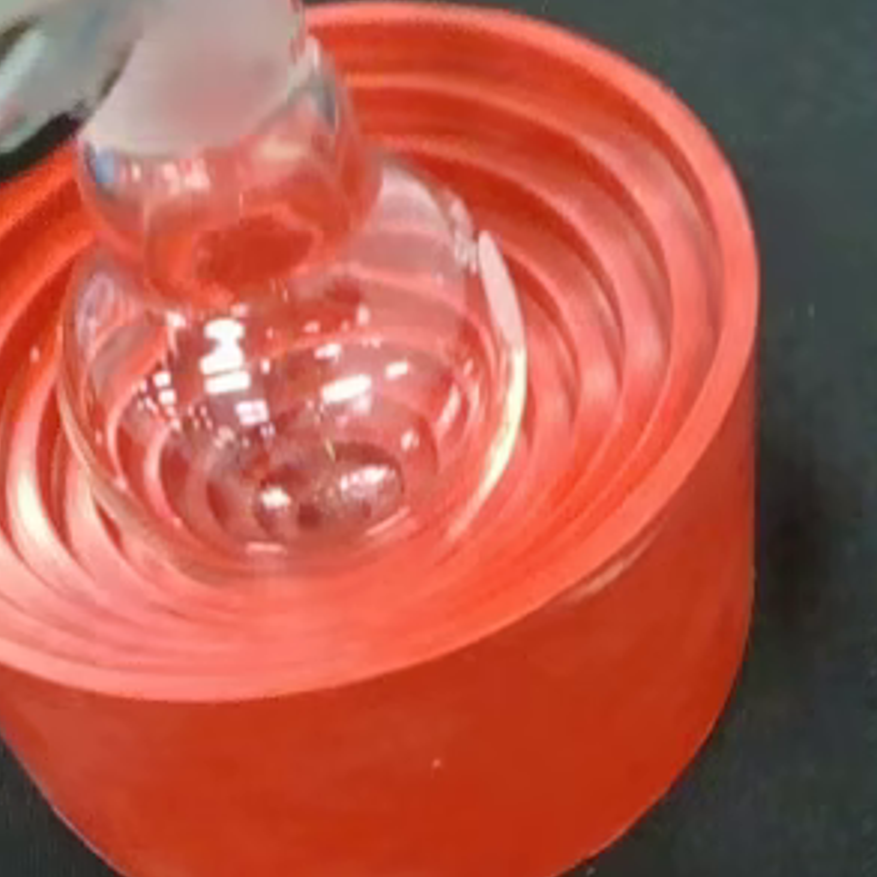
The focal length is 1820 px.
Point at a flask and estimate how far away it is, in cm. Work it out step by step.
Pixel: (288, 363)
Edges: (85, 263), (501, 263)
Apparent span = 501 - 85 = 416 px
Real span ≈ 4.3 cm
Distance from the camera = focal length * real span / apparent span = 1820 * 4.3 / 416 = 18.8 cm
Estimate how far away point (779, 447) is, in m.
0.22
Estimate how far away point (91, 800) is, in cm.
19.1
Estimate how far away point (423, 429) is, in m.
0.19
